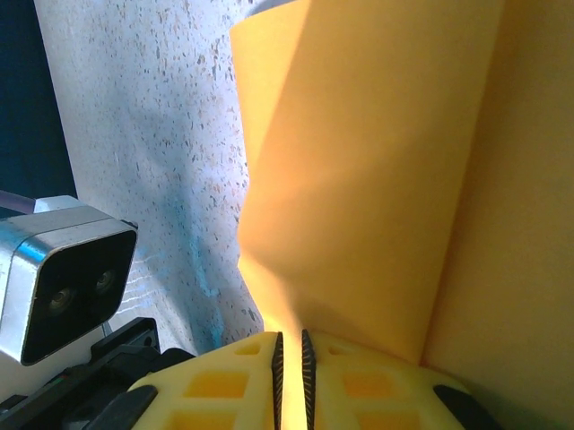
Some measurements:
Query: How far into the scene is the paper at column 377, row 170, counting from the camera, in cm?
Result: around 6.8 centimetres
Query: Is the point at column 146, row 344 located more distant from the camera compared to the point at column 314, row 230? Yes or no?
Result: yes
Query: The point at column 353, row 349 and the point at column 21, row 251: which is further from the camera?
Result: the point at column 21, row 251
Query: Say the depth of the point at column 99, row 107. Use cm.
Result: around 27.6 centimetres
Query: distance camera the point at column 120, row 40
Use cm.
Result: around 19.2 centimetres
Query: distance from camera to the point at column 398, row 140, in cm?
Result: around 6.4 centimetres
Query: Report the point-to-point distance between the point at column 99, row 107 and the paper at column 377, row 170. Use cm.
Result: around 27.9 centimetres
